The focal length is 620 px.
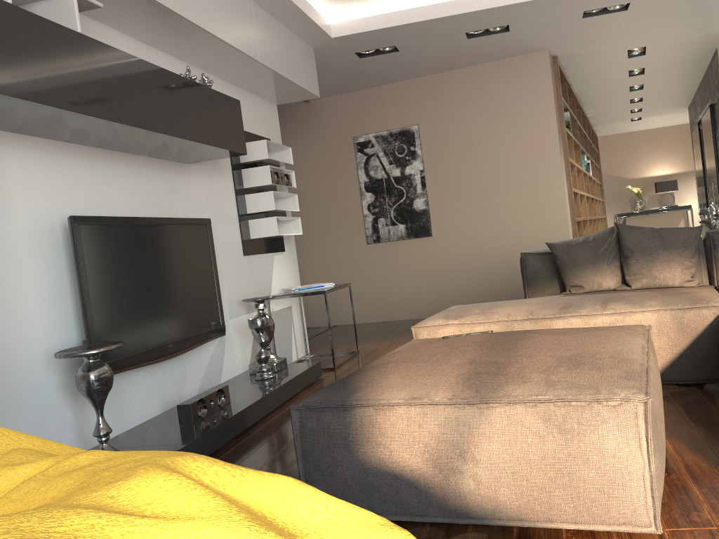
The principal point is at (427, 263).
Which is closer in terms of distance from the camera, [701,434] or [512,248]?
[701,434]

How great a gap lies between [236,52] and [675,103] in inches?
319

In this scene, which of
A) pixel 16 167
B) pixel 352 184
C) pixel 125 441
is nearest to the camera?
pixel 16 167

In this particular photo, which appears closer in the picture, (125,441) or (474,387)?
(474,387)

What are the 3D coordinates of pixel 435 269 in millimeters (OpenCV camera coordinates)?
(86, 68, 6487)

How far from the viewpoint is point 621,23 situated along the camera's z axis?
542 cm

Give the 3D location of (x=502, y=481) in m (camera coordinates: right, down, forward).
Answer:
(0.20, 0.58, 1.65)

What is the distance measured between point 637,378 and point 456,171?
4822mm

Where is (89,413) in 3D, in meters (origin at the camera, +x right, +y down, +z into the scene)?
(-1.48, 0.65, 2.70)

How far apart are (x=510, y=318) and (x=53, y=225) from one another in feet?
6.94

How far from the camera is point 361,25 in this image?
15.8ft

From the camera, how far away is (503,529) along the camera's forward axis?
1.73m

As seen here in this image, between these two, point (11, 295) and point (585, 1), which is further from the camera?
point (585, 1)

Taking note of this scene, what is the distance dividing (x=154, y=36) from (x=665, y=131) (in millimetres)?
11210

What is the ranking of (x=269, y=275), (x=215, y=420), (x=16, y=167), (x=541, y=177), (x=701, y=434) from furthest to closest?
(x=541, y=177) → (x=269, y=275) → (x=215, y=420) → (x=16, y=167) → (x=701, y=434)

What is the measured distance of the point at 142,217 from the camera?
2992 millimetres

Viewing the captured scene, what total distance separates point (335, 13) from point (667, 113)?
7.72 metres

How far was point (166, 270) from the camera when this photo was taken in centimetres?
315

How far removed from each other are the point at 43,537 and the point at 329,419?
164 cm

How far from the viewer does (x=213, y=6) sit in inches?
136

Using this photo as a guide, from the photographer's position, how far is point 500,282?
20.6ft

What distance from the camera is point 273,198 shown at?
4337 mm

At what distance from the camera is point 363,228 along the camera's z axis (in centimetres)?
672
